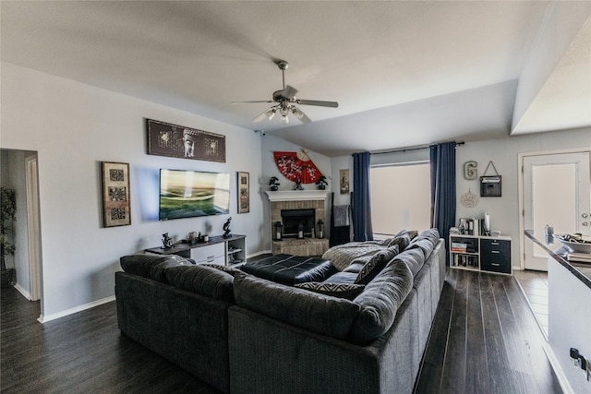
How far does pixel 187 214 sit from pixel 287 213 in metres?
2.48

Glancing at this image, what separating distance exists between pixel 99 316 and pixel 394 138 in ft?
18.7

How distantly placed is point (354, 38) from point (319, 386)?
9.10 ft

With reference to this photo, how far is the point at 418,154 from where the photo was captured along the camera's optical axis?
18.5 feet

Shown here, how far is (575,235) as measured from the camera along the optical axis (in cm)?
199

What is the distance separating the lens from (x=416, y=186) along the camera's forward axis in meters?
5.77

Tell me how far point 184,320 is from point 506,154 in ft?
18.8

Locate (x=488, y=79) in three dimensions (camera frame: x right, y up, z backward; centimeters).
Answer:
(256, 155, -338)

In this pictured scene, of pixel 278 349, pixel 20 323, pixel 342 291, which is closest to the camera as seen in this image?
pixel 278 349

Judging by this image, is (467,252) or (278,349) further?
(467,252)

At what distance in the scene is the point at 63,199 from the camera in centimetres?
318

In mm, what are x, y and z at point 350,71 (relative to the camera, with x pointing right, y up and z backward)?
(667, 1523, -3105)

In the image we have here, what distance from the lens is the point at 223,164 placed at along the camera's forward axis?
5344 mm

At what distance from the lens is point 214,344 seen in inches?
72.4

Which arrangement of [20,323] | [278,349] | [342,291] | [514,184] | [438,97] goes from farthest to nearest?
1. [514,184]
2. [438,97]
3. [20,323]
4. [342,291]
5. [278,349]

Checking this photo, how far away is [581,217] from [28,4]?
284 inches

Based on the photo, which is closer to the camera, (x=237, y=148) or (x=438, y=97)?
(x=438, y=97)

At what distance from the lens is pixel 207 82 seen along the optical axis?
11.1ft

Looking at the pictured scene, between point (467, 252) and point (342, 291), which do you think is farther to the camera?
point (467, 252)

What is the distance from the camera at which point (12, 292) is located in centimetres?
390

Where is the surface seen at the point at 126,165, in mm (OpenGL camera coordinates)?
(-2491, 462, -3764)

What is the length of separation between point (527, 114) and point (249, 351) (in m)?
4.20

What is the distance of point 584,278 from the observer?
1390mm
